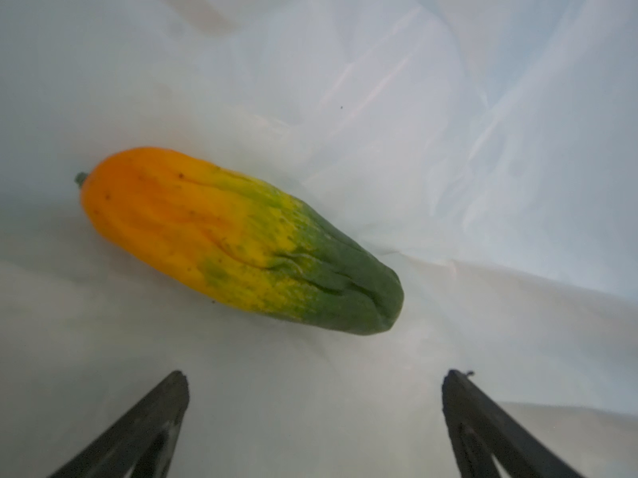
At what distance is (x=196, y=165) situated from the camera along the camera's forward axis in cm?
9.4

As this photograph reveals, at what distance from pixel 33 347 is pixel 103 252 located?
33 mm

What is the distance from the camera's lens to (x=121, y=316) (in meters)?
0.099

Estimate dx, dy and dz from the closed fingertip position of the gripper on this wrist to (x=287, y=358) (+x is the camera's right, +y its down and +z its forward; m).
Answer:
(-0.013, 0.010, 0.044)

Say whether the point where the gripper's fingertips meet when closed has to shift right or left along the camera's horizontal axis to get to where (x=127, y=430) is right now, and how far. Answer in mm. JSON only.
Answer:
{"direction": "left", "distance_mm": 43}

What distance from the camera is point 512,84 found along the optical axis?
0.273 meters

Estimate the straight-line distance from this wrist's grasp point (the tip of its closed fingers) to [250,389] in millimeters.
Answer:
45

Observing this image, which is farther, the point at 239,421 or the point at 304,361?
the point at 304,361

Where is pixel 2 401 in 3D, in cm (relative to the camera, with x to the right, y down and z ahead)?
(-9.5, 4.6, 7.9)

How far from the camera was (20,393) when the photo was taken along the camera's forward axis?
82mm

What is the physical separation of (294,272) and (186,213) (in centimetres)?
4.3

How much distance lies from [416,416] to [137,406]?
0.182 metres

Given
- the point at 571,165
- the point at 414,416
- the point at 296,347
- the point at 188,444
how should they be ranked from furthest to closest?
the point at 571,165, the point at 414,416, the point at 296,347, the point at 188,444

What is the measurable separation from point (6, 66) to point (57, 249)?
0.061 m

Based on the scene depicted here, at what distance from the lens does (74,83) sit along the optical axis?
9.8 cm

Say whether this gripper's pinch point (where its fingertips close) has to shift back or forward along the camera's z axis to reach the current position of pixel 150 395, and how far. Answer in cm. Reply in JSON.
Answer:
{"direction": "back", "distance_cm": 2.1}

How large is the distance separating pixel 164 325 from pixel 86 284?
3.0 cm

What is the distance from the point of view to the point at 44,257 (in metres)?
0.088

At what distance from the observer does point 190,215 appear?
0.287 ft

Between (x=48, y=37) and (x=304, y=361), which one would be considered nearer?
(x=48, y=37)

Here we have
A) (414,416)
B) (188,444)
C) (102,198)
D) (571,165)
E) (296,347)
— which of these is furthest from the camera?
(571,165)

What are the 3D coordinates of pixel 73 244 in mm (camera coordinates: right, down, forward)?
(-88, 2, 93)

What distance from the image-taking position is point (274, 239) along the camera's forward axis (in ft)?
0.325

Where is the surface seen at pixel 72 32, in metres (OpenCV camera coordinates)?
(-0.096, -0.075, 0.100)

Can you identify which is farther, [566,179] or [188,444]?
[566,179]

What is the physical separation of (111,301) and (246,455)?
8.4 cm

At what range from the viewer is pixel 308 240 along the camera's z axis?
0.106 meters
